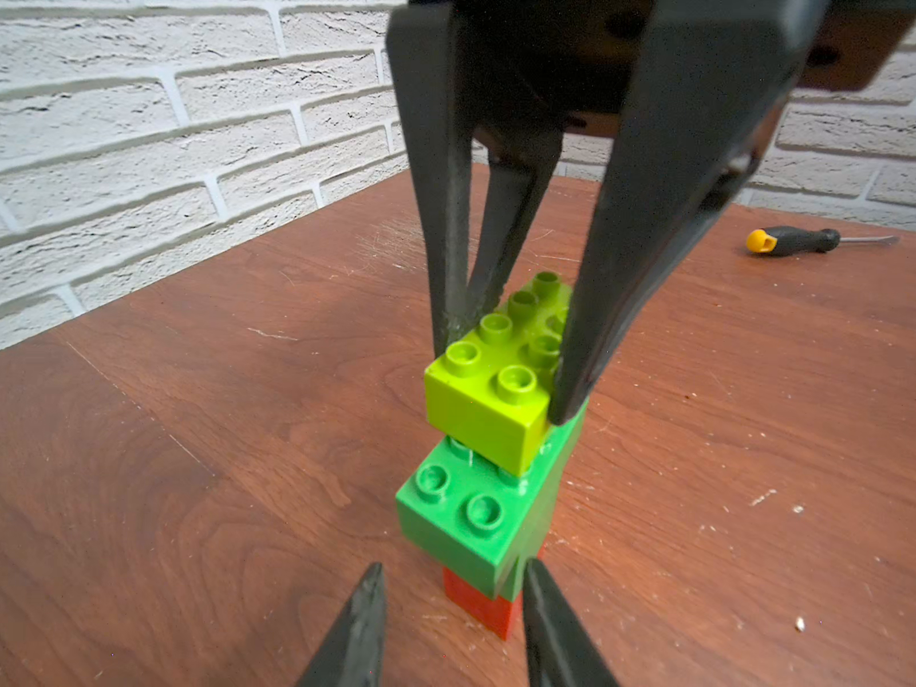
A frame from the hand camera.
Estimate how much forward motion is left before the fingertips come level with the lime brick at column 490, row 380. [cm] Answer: ~1.9 centimeters
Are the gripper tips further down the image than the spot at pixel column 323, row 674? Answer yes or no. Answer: No
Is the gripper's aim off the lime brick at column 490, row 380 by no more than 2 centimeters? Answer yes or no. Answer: No
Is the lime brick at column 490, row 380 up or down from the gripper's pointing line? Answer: Up
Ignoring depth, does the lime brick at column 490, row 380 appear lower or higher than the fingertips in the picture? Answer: Higher
